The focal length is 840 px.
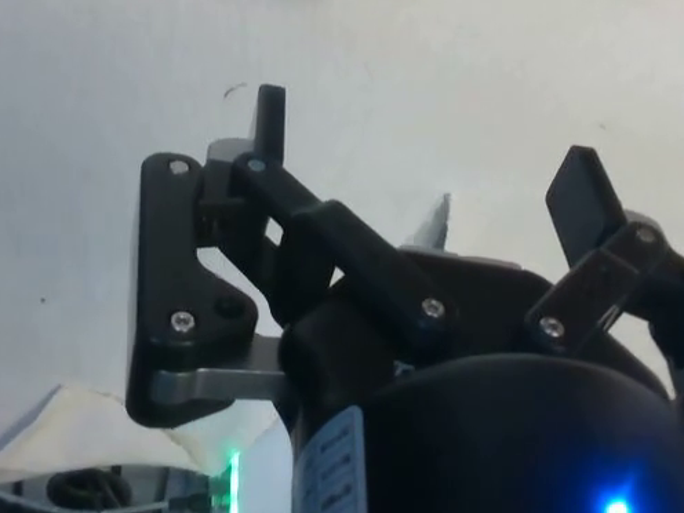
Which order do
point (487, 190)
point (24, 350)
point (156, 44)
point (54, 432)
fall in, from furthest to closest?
point (54, 432), point (24, 350), point (487, 190), point (156, 44)

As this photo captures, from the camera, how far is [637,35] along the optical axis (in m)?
0.488

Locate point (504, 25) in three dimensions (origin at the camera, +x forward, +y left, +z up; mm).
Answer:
(476, -91, 130)

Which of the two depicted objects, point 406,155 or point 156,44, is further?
point 406,155

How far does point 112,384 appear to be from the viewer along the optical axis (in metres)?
0.638

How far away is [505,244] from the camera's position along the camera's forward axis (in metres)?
0.580

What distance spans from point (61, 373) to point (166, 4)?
1.010 ft

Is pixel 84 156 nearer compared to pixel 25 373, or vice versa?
pixel 84 156

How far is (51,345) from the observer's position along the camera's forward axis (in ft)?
1.992

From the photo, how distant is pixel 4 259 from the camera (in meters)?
0.553

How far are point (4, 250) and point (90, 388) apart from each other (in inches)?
5.59

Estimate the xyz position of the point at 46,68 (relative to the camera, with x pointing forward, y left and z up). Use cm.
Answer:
(46.8, 16.7, 10.6)

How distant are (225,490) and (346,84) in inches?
15.24

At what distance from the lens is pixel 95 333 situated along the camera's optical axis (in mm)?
603

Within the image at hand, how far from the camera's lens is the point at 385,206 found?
55.1 centimetres

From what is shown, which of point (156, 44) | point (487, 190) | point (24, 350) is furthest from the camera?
point (24, 350)

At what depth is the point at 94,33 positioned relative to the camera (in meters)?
0.457

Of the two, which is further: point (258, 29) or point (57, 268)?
point (57, 268)

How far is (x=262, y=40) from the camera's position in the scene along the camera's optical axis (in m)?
0.469

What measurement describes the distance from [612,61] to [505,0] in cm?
7.9

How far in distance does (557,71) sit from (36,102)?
304 millimetres

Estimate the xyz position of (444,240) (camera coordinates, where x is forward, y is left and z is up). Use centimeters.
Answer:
(56.5, -6.9, 1.1)

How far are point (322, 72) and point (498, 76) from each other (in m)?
0.104
